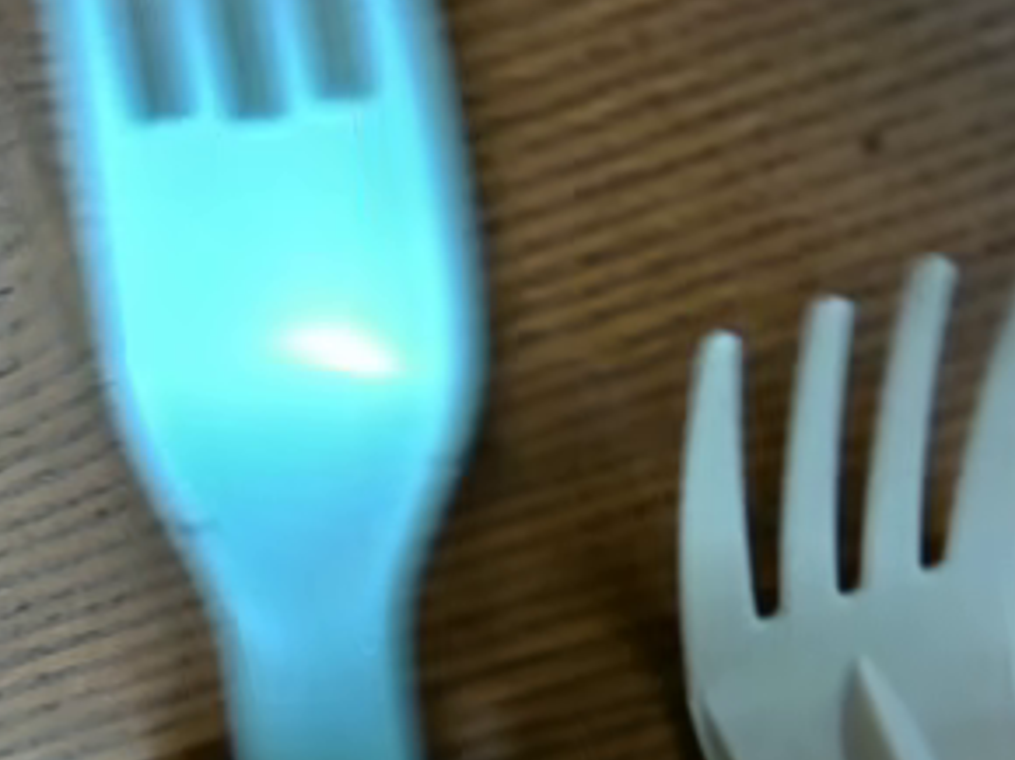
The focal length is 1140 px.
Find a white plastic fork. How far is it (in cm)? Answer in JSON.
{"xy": [246, 33], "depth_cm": 7.5}
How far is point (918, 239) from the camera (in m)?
0.082
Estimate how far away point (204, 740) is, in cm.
9.6
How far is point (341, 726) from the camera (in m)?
0.088
